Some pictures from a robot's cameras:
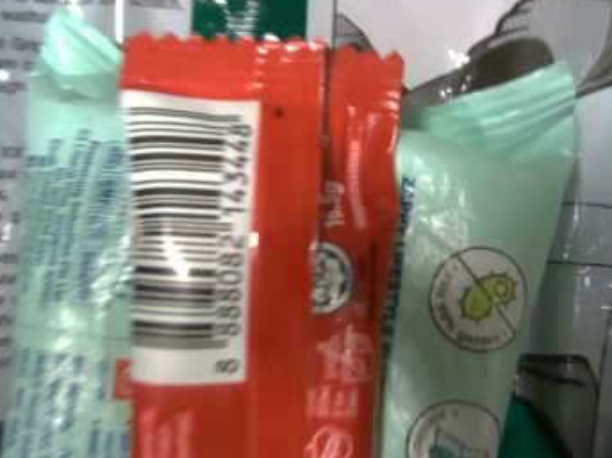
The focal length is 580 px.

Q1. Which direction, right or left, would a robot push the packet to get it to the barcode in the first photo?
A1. left

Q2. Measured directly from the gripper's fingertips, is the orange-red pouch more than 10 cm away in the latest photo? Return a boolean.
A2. false

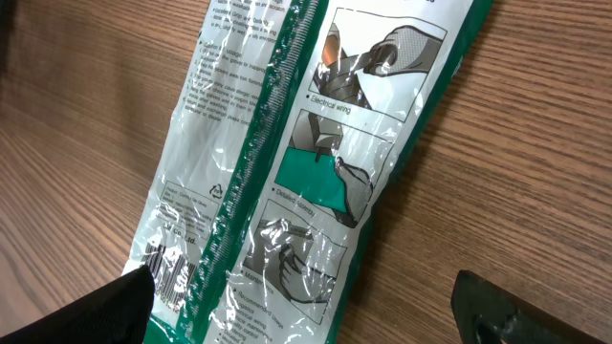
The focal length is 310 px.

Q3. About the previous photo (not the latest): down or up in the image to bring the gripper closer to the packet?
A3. up

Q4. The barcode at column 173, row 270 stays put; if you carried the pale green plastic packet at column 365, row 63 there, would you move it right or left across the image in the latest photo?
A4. left

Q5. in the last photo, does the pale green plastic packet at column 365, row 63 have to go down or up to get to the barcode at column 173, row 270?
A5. down

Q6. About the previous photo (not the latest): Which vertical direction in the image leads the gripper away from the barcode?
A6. down

